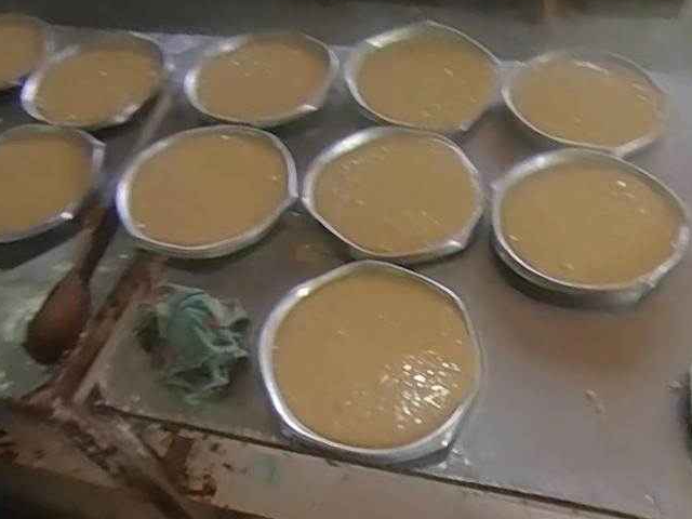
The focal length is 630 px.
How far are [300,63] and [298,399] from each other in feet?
1.762

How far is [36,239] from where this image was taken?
747 millimetres

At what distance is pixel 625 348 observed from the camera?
59.3 centimetres

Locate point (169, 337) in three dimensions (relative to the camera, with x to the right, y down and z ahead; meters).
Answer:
(-0.165, 0.073, 0.598)

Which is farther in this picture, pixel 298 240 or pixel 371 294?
pixel 298 240

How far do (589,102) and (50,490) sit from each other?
3.190ft

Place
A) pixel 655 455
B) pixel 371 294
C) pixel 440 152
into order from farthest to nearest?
pixel 440 152 > pixel 371 294 > pixel 655 455

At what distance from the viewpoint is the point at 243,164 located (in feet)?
2.657

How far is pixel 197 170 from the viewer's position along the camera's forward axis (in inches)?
31.05

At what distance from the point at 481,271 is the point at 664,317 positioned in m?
0.185

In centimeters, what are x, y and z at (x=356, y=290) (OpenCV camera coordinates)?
(1.1, 3.0, 61.5)

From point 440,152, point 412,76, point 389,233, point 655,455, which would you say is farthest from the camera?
point 412,76

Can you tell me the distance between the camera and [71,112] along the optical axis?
910 mm

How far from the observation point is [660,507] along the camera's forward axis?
0.490m

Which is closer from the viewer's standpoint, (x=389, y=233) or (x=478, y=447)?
(x=478, y=447)

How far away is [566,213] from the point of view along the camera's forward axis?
674 mm

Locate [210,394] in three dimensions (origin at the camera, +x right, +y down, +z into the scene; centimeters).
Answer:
(-12.4, 12.4, 58.4)

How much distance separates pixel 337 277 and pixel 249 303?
0.335 ft

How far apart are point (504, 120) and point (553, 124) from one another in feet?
0.199

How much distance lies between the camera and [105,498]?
109.0 cm

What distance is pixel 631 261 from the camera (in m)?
0.635

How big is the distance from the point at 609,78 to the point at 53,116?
0.756m

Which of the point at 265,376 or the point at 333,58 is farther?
the point at 333,58
